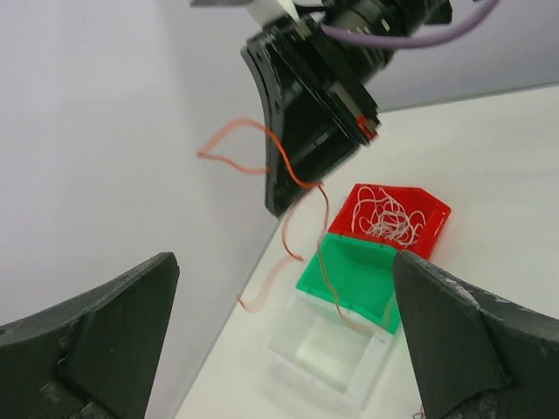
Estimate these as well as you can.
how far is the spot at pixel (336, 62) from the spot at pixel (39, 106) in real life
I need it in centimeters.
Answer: 56.8 cm or so.
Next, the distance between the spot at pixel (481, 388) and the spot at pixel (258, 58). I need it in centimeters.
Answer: Around 22.6 cm.
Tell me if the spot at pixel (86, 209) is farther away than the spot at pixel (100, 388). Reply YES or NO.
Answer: YES
